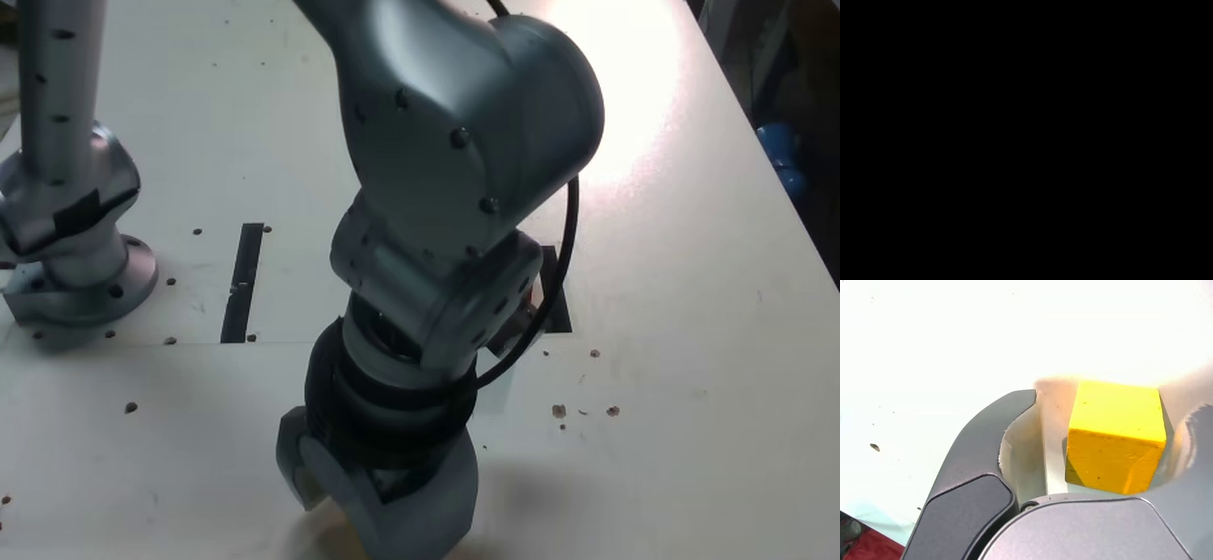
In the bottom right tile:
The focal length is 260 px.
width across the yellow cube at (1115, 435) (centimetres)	3.8
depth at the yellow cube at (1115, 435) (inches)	4.0
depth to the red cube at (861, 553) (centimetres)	129.7
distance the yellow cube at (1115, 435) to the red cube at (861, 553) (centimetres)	167.2
